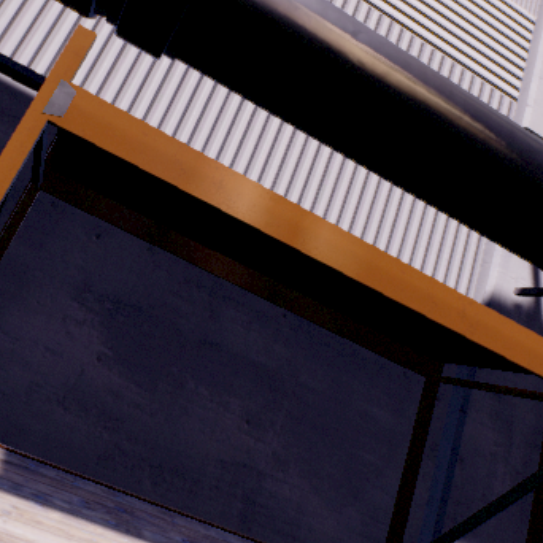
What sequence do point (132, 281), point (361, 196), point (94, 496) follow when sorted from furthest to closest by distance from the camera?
1. point (361, 196)
2. point (132, 281)
3. point (94, 496)

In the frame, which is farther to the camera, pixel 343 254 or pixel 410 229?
pixel 410 229

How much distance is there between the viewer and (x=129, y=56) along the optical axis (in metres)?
4.67

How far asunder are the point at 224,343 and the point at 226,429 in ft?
2.48

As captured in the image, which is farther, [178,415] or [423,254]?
[423,254]

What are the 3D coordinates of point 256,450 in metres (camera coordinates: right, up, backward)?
(-0.18, -1.61, -5.04)

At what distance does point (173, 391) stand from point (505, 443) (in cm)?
365

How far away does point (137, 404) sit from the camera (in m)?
4.56

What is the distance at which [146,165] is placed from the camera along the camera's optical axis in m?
2.76

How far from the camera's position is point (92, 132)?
2.64 m

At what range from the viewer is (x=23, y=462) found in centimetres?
387

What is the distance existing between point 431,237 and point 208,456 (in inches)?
135

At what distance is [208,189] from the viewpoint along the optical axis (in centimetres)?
292

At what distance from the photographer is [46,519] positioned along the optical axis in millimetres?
3062

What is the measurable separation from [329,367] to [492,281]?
2247mm

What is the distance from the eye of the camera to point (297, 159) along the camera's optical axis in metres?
5.45

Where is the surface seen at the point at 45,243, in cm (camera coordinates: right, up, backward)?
(-200, 24, -426)

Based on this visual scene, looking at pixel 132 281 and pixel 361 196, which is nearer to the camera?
pixel 132 281

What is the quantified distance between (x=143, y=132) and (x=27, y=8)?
2736mm

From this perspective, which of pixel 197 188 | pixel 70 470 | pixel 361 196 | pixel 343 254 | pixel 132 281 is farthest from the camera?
pixel 361 196

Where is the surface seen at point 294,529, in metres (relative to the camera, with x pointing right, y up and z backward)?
(0.16, -2.32, -5.16)

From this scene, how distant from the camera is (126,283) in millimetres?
4563

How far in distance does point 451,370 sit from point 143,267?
3.62 meters
